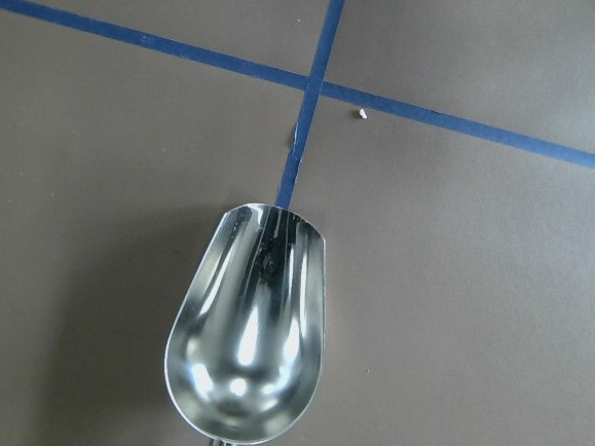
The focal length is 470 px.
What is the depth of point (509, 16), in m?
0.34
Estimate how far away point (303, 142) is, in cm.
33.7
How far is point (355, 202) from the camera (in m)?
0.34
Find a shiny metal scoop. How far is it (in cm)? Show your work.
Position in the image: (244, 350)
Edge pixels: (177, 317), (322, 332)
Size in the image = √((322 - 177)² + (332 - 317)²) = 146 px
Physical size ≈ 9.6 cm
Depth = focal length · physical size / size in the image = 470 · 9.6 / 146 = 30.9 cm
